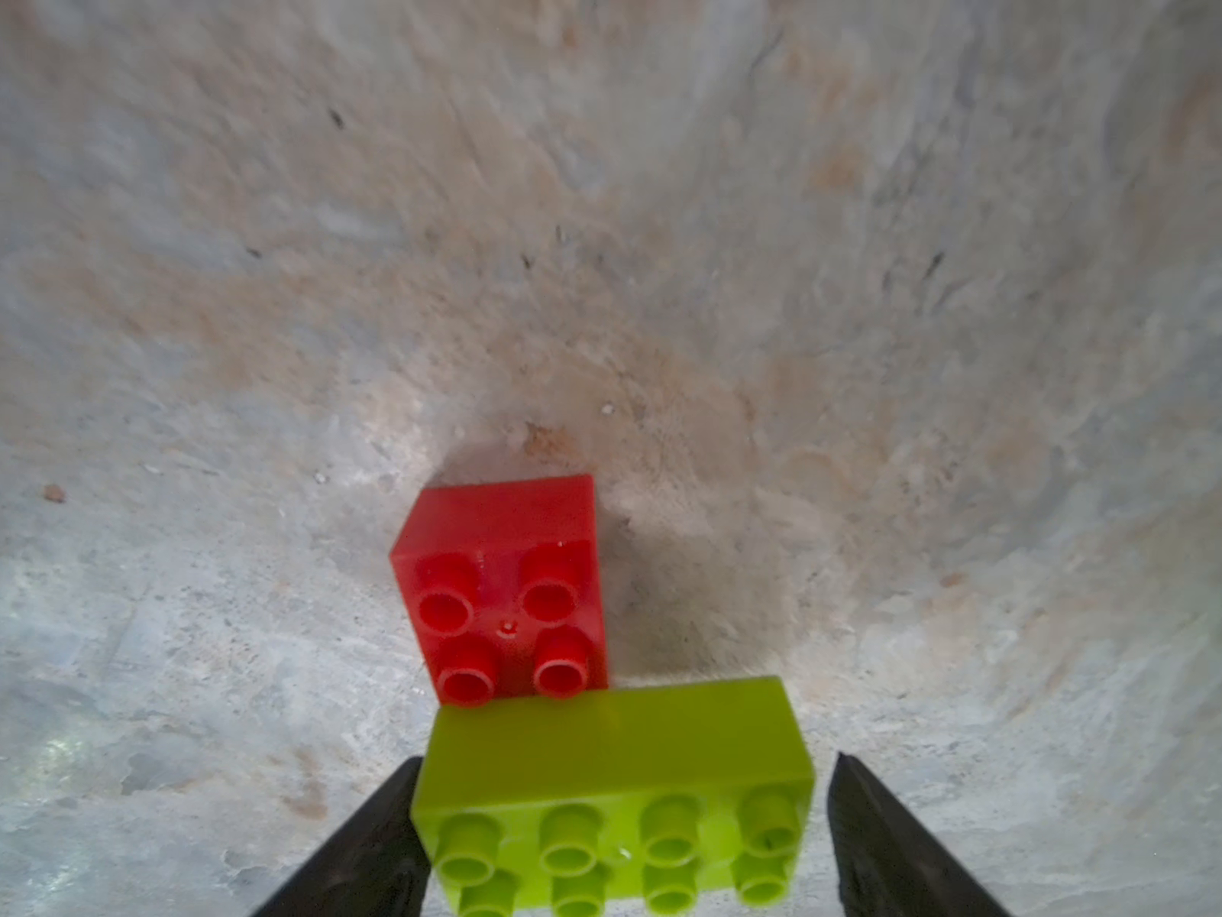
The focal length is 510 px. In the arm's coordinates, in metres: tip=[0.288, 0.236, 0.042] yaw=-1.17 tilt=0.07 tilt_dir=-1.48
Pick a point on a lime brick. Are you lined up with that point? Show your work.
Lime brick: pixel (593, 797)
Spot straight below the gripper: (627, 778)
Error right in the image ~ -0.007 m
Error up in the image ~ 0.013 m, ignoring height (the point only appears below the landing spot because of the viewpoint)
Image right, in the arm's axes = (cos(yaw), sin(yaw)) = (cos(-1.17), sin(-1.17)) = (0.390, -0.921)
Image up, in the arm's axes = (-sin(yaw), cos(yaw)) = (0.921, 0.390)
Move = error right * image right + error up * image up = -0.007 * (0.390, -0.921) + 0.013 * (0.921, 0.390) = (0.009, 0.012) m
New position = tip + move = (0.288, 0.236) + (0.009, 0.012) = (0.297, 0.248) m
Distance to move = sqrt(0.009**2 + 0.012**2) = 0.015 m
Lined up (within 0.02 m)? 0.015 < 0.02, so yes
